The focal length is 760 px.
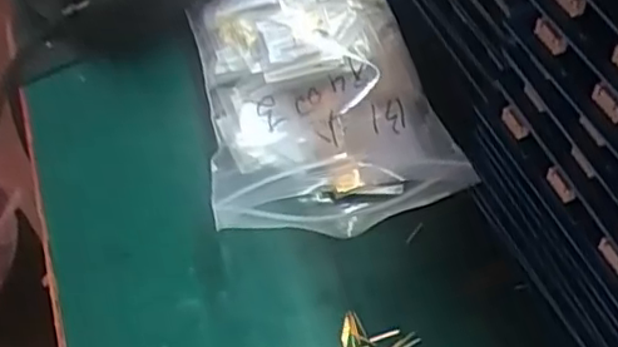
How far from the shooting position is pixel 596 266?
0.311m

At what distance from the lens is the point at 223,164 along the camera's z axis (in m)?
0.434

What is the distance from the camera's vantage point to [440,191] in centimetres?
40.6

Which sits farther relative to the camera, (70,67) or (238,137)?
(70,67)

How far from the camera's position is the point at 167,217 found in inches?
17.32

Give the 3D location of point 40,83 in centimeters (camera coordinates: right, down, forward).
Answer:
(-18.6, -6.2, 54.4)

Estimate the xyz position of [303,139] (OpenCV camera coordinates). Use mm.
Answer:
(-3, -19, 427)

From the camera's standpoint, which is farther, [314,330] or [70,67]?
[70,67]

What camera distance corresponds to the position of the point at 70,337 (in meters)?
0.393

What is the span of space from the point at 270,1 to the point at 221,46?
0.144ft

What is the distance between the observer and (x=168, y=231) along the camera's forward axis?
1.433ft

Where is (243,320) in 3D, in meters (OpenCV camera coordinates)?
(-0.034, 0.076, 0.392)

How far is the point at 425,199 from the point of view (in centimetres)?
41.0

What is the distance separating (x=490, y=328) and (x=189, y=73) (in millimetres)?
253

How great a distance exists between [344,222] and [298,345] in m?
0.073

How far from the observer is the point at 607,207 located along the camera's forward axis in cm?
30.3

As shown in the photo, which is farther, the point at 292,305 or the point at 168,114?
the point at 168,114

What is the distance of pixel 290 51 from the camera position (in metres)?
0.460

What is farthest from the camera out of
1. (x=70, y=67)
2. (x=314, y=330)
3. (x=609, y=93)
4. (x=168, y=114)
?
(x=70, y=67)

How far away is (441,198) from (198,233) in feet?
0.445

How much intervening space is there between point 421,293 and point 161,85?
8.95 inches

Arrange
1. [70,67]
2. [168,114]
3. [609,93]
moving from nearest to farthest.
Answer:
[609,93] → [168,114] → [70,67]

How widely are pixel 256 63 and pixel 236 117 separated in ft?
0.125
